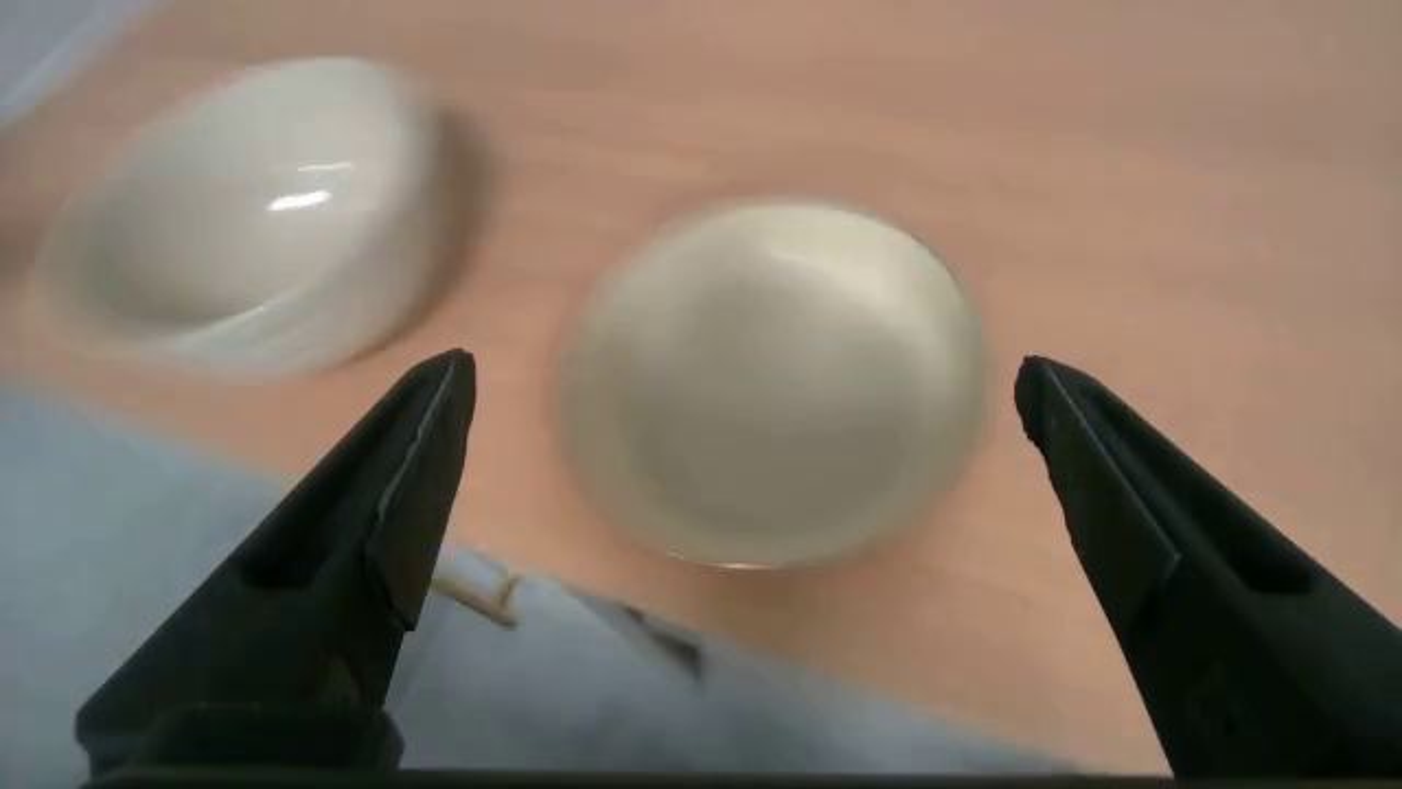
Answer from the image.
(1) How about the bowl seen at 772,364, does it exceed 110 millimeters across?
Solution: yep
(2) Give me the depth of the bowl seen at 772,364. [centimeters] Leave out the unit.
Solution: 25.1
